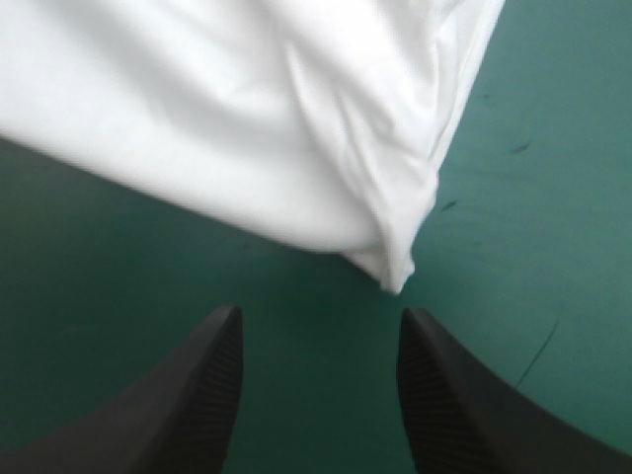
How far should you strafe to line up with the white cloth at (294, 120) in centimeters? Round it.

Left: 1 cm.

In gripper-forward terms, how far away is the white cloth at (294, 120) from the tips in centimeters? Round it.

7 cm.

For the gripper to line up with the white cloth at (294, 120), what vertical move in the gripper's own frame is needed in centimeters? Round it.

Up: 4 cm.

